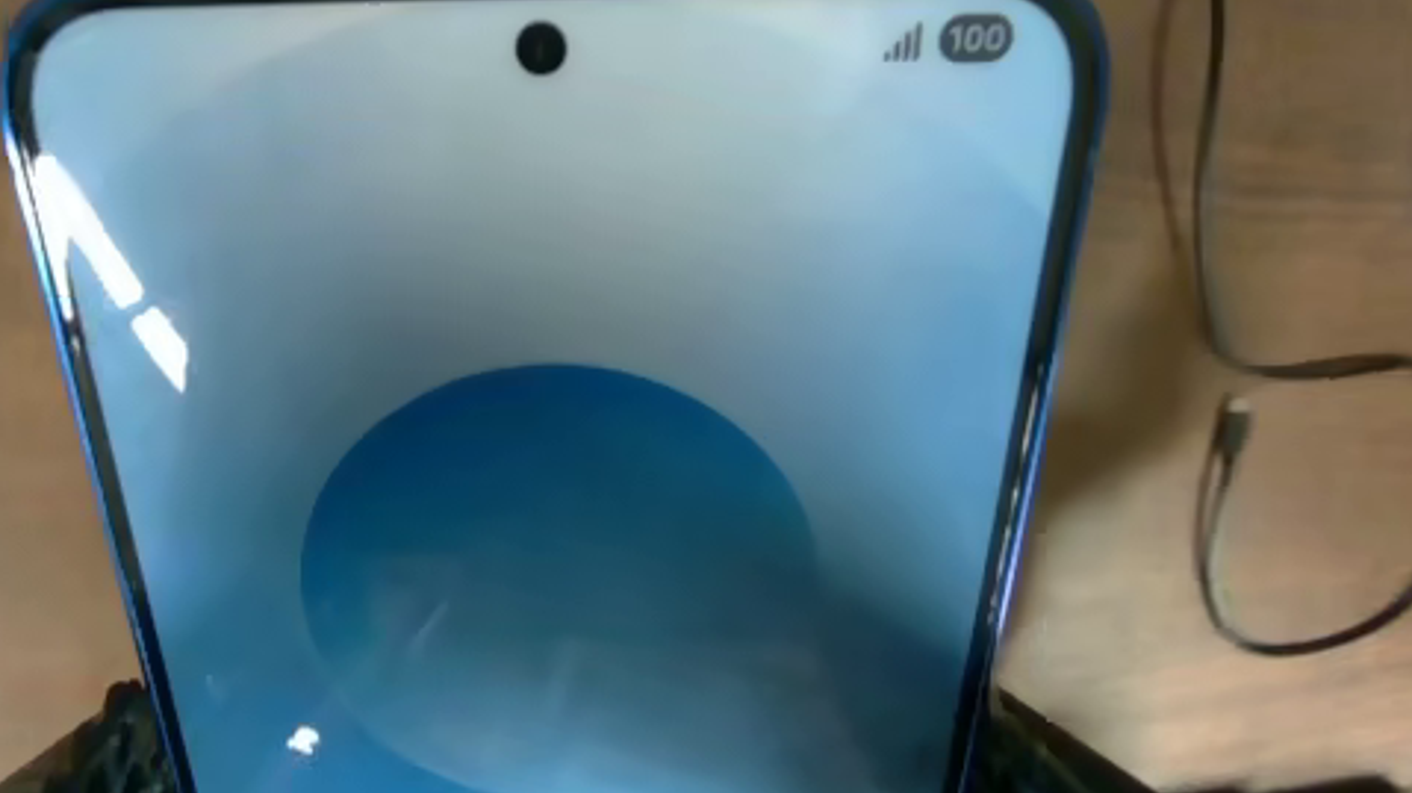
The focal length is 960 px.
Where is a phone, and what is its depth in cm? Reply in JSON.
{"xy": [558, 252], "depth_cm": 7.0}
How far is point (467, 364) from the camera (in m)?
0.073
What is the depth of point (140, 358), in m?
0.072
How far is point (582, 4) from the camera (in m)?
0.063
